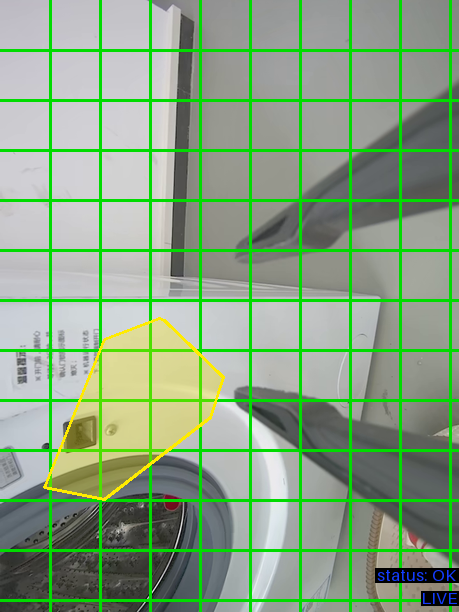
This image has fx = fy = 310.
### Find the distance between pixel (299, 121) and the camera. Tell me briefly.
25.0 inches or so.

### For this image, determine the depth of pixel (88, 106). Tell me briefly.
Maybe 28.2 inches.

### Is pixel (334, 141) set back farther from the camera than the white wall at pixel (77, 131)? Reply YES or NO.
NO

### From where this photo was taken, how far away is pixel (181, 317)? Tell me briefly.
It's roughly 9.5 inches from the lens.

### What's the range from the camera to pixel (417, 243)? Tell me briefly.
Around 19.2 inches.

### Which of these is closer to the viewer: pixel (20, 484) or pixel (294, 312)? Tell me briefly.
Pixel (20, 484) is nearer.

